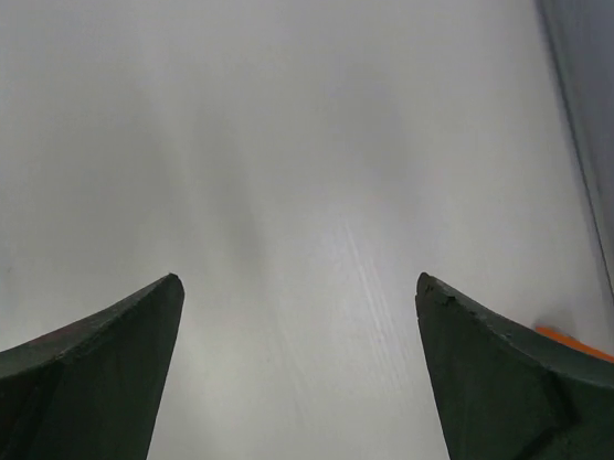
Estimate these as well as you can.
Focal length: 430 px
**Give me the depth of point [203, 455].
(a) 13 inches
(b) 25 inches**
(a) 13 inches

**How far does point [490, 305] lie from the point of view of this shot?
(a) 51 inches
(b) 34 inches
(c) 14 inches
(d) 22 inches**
(c) 14 inches

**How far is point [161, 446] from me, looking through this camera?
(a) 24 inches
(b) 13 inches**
(b) 13 inches

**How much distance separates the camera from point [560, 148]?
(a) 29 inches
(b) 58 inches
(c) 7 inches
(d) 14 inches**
(d) 14 inches

